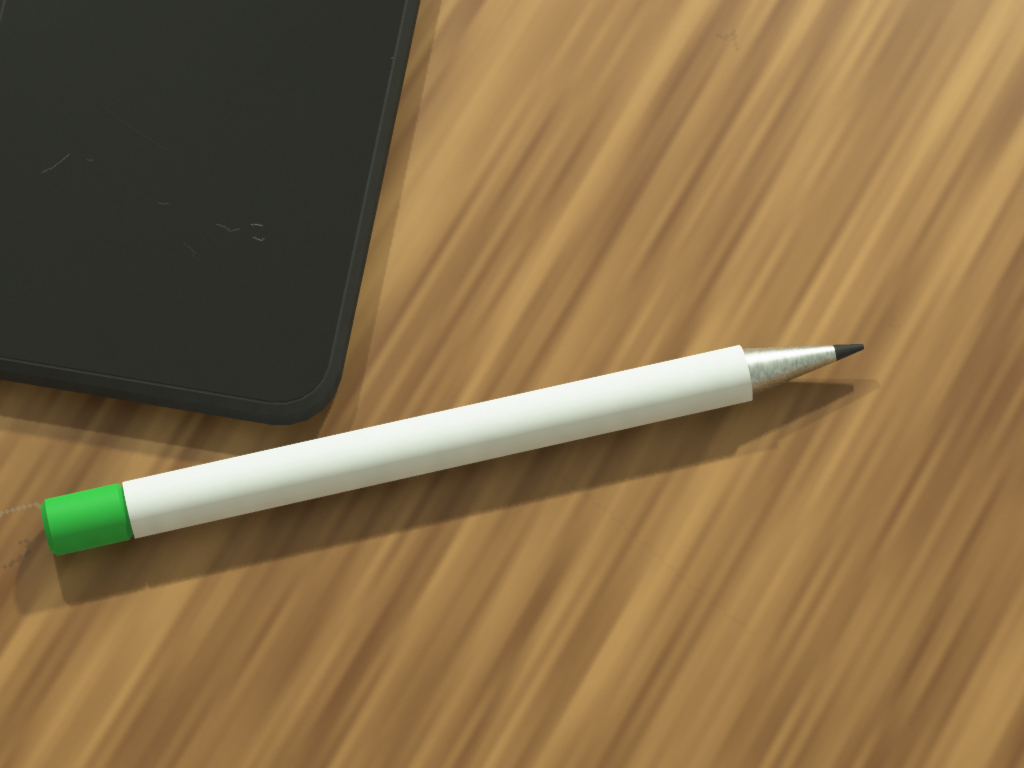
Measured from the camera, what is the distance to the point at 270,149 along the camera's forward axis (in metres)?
0.613

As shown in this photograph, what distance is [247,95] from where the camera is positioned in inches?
24.28

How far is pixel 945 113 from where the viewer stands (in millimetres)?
624

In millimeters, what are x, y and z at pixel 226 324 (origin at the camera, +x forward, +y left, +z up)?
(601, 50, 11)

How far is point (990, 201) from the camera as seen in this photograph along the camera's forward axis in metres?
0.618

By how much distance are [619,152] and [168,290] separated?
87 millimetres

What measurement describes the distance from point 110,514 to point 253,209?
2.46 inches

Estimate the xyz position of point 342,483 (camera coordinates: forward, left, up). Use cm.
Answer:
(59.1, 3.0, -1.7)

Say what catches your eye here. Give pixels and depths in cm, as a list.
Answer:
- pen (424, 444): 59.1 cm

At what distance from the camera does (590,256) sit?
0.614 m

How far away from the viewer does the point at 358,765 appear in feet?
1.907

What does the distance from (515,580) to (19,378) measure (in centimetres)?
9.5

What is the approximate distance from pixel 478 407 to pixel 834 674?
77 millimetres

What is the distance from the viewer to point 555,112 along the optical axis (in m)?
0.624

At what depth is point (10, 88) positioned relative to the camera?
0.617 m
